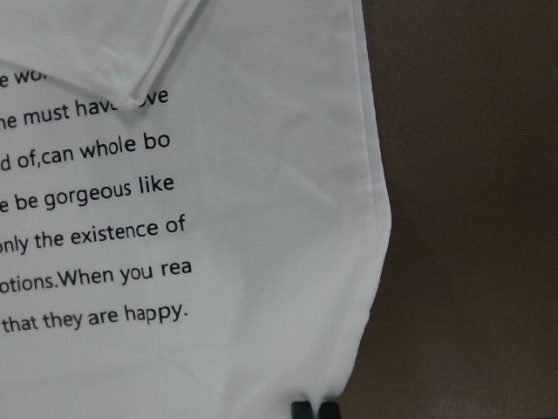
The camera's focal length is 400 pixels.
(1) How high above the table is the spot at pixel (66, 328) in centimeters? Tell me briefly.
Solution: Its height is 0.0 cm.
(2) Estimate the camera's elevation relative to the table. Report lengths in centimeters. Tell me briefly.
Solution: It's 20.8 cm up.
